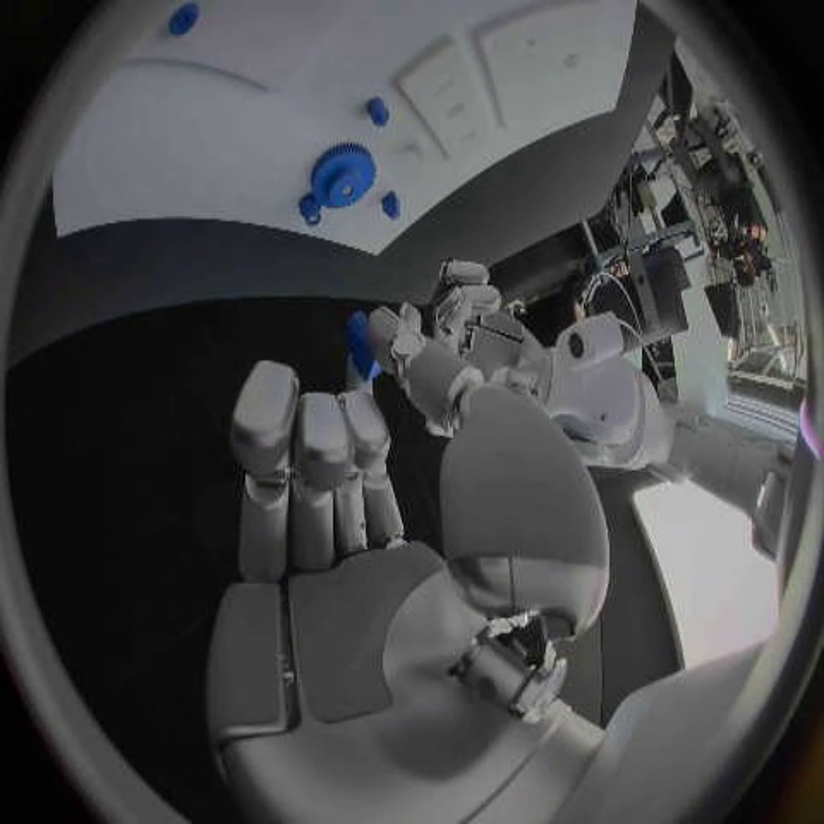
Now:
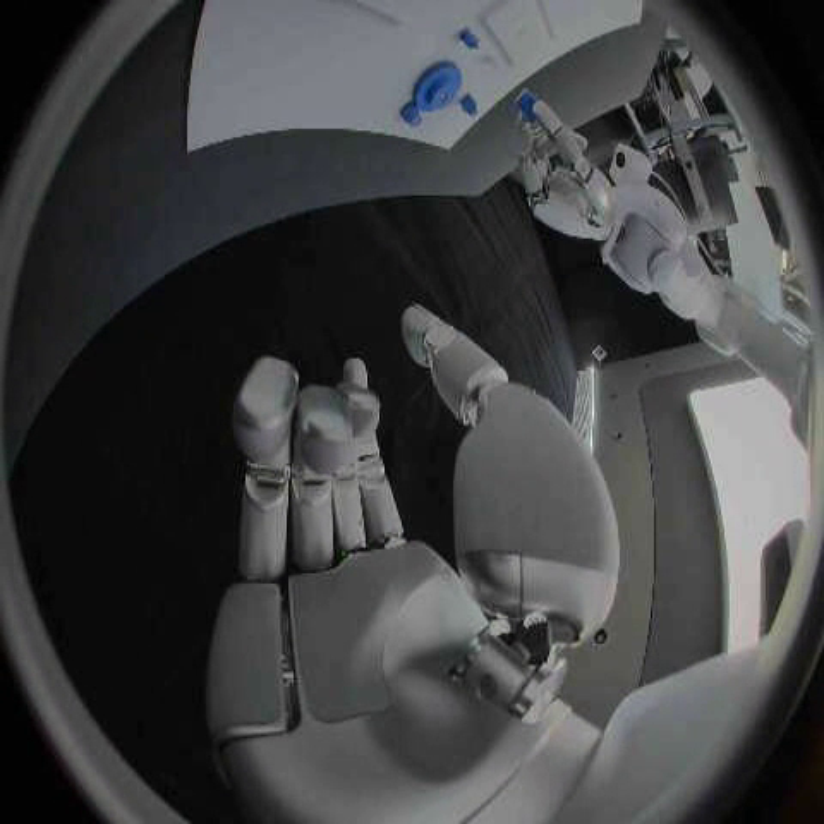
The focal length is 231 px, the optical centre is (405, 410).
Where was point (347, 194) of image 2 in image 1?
[255, 289]
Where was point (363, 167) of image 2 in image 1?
[267, 263]
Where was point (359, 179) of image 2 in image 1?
[266, 275]
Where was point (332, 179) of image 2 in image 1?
[228, 272]
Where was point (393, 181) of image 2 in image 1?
[313, 281]
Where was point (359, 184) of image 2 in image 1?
[268, 280]
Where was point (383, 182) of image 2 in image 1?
[300, 281]
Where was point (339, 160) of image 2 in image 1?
[232, 253]
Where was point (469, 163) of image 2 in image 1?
[408, 272]
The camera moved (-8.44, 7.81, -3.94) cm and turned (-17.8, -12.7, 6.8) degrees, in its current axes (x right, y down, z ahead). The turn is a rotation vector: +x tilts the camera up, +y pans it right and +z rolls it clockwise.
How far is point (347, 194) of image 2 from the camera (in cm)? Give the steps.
In image 1: (255, 289)
Lens distortion: too large to triangulate
Depth ≈ 30.8 cm
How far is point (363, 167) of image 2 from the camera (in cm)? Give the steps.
In image 1: (267, 263)
Lens distortion: too large to triangulate
Depth ≈ 26.3 cm
